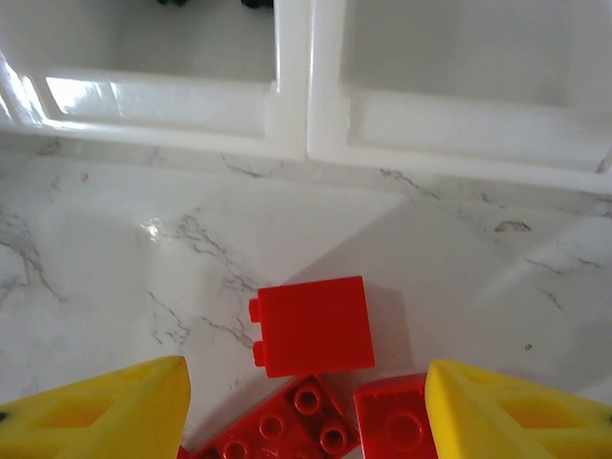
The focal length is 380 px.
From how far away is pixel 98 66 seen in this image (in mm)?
183

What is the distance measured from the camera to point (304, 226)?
0.170m

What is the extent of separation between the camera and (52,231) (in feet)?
0.597

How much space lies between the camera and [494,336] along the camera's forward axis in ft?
0.508

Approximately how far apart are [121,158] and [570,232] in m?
0.208

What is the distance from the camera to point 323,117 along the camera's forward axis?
0.431 feet

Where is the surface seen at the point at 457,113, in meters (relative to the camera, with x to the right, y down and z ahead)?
(0.051, -0.040, 0.126)

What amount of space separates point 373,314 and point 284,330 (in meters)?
0.046

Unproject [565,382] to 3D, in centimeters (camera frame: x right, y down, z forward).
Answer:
(10.4, 6.0, 15.0)

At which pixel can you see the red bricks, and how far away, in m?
(314,327), 0.132 m

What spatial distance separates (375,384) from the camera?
143 mm

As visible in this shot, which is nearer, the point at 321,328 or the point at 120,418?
the point at 120,418

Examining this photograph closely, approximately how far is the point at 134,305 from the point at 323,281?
3.71 inches

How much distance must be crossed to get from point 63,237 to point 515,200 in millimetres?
210

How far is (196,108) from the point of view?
0.461 feet

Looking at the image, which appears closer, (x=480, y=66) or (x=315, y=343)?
(x=315, y=343)

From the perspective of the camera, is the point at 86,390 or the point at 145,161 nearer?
the point at 86,390

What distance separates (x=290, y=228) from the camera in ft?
0.561
